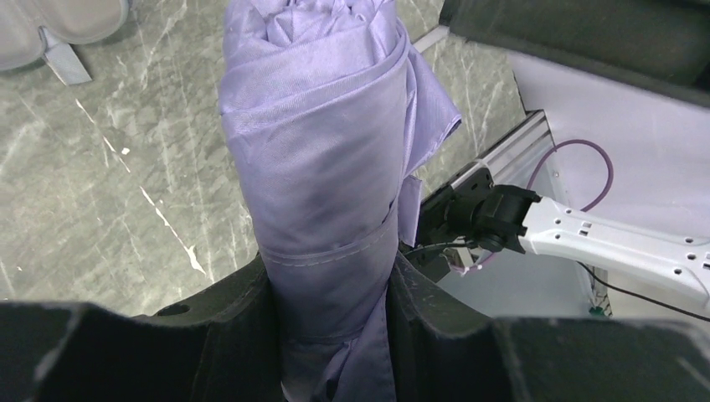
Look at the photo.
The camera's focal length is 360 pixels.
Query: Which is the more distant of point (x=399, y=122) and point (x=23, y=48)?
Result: point (x=23, y=48)
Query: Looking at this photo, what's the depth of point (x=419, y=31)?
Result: 53.3 centimetres
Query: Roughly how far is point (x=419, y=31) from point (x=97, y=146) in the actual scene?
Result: 44.1 centimetres
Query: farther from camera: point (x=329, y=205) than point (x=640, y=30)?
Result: no
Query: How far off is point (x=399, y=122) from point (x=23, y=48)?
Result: 40.6 centimetres
